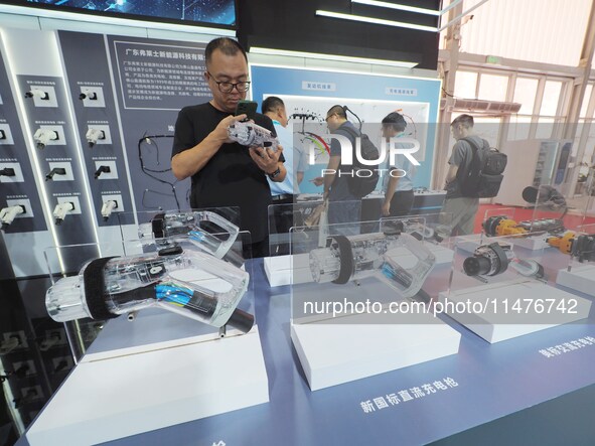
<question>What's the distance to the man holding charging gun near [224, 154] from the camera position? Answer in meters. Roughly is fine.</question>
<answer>1.16</answer>
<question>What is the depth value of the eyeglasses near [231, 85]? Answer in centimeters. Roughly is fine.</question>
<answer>110</answer>
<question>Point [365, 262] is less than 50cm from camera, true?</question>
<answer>no</answer>
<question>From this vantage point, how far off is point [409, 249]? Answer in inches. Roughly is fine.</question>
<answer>33</answer>
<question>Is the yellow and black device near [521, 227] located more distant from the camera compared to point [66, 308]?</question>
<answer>yes</answer>
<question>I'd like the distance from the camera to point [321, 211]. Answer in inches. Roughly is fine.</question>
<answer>50</answer>
